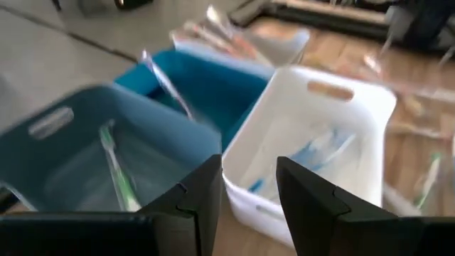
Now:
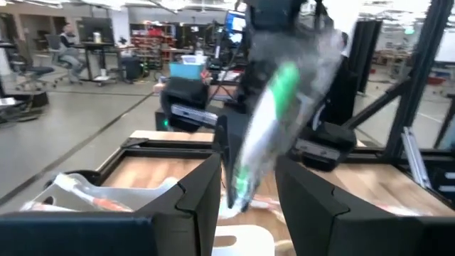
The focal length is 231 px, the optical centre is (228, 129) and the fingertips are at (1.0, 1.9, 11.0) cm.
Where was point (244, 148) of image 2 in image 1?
out of view
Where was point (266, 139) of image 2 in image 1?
out of view
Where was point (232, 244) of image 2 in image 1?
[349, 101]
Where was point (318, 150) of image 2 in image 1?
out of view
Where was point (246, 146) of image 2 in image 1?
out of view
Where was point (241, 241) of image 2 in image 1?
[358, 99]
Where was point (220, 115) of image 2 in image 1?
out of view
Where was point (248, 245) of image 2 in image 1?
[365, 104]
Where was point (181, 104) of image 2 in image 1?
out of view
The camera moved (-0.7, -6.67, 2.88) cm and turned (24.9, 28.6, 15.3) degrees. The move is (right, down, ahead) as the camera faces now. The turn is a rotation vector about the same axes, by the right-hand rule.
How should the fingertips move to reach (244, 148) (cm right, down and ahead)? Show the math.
Same point in image 1: out of view, so can't triangulate
Depth by eye ≈ 12.2 cm
Right of the camera = (x - centre x) × depth / focal length = (244 - 228) × 12.2 / 231 = 0.8 cm
Down from the camera = (y - centre y) × depth / focal length = (148 - 129) × 12.2 / 231 = 1.0 cm
Offset = (right, down, depth) - fingertips = (0.8, 1.0, 12.2) - (1.0, 1.9, 11.0) = (-0.2, -0.9, 1.2) cm
Between the fingers? maybe
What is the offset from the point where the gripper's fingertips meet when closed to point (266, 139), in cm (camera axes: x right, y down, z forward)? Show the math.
Same point in image 1: out of view, so can't triangulate
Depth by eye ≈ 10.9 cm
Right of the camera = (x - centre x) × depth / focal length = (266 - 228) × 10.9 / 231 = 1.8 cm
Down from the camera = (y - centre y) × depth / focal length = (139 - 129) × 10.9 / 231 = 0.5 cm
Offset = (right, down, depth) - fingertips = (1.8, 0.5, 10.9) - (1.0, 1.9, 11.0) = (0.8, -1.4, -0.1) cm
Between the fingers? maybe
